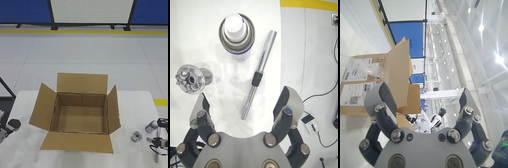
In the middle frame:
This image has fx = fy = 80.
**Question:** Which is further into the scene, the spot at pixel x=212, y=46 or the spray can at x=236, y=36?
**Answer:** The spot at pixel x=212, y=46 is further away.

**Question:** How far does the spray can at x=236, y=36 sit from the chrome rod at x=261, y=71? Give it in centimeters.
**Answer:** 11.2 cm

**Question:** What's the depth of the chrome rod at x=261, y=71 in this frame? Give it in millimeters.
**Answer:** About 182 mm from the camera.

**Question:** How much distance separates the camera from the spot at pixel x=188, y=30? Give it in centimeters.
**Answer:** The camera is 15.3 cm from the spot at pixel x=188, y=30.

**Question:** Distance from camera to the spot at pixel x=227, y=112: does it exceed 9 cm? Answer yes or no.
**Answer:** Yes.

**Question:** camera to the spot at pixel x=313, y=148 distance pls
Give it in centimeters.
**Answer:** Its depth is about 117.2 cm.

